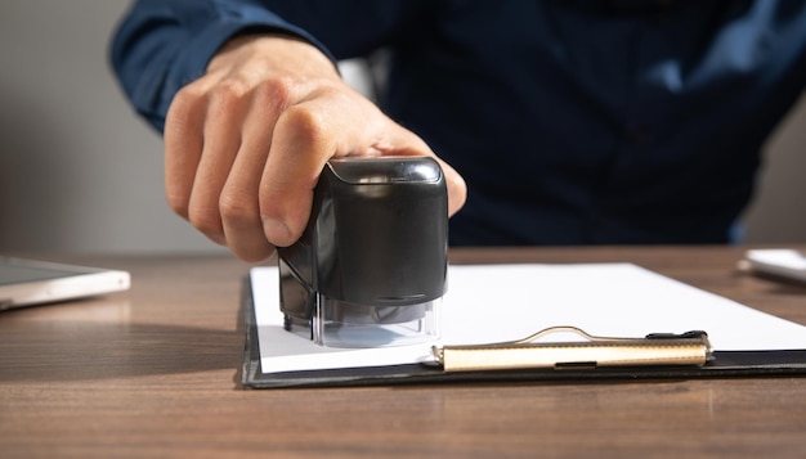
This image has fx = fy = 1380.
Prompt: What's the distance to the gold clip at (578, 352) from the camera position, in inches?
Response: 22.6 inches

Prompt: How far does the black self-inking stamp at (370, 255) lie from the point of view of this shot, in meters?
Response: 0.606 meters

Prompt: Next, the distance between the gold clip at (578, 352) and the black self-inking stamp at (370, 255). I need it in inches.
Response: 4.0 inches

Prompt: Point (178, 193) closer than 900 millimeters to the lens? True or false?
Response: true

